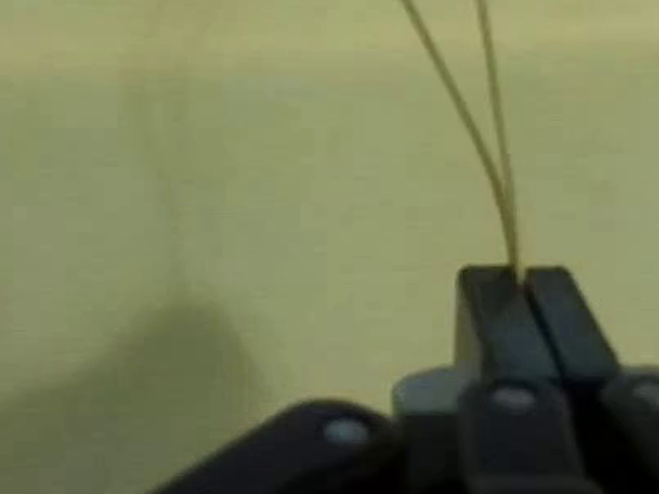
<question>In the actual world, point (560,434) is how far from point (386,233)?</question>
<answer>It comes to 0.151 m.</answer>
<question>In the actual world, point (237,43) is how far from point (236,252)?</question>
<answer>It comes to 0.059 m.</answer>
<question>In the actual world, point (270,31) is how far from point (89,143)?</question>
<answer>It comes to 0.055 m.</answer>
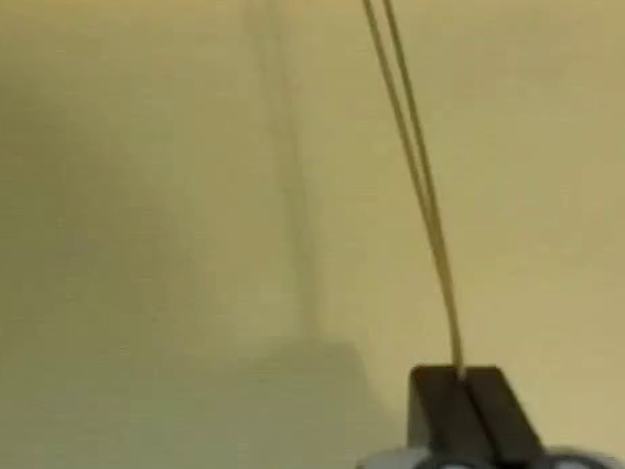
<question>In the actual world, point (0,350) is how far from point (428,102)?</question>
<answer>It comes to 0.112 m.</answer>
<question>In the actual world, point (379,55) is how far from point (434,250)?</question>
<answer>It comes to 0.051 m.</answer>
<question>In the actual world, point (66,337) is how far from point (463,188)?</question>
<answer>It comes to 0.094 m.</answer>
